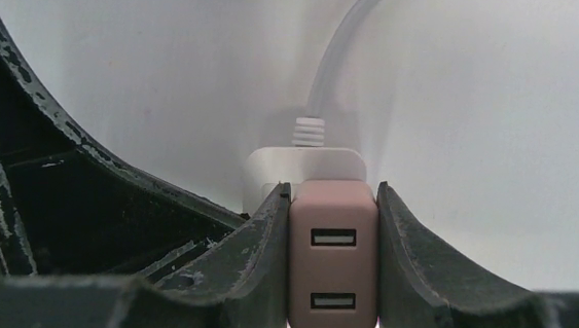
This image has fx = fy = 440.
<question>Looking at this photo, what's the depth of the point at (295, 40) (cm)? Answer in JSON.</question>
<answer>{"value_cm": 19.7}</answer>
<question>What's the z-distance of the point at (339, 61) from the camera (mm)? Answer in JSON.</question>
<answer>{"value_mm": 196}</answer>
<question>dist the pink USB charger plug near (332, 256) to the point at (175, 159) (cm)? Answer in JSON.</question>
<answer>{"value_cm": 10.6}</answer>
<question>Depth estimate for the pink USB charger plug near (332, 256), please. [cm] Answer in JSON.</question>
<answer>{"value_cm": 12.2}</answer>
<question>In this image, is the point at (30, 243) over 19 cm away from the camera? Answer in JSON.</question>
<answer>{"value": false}</answer>
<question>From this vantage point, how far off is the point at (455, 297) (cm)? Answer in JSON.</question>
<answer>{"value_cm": 6.3}</answer>
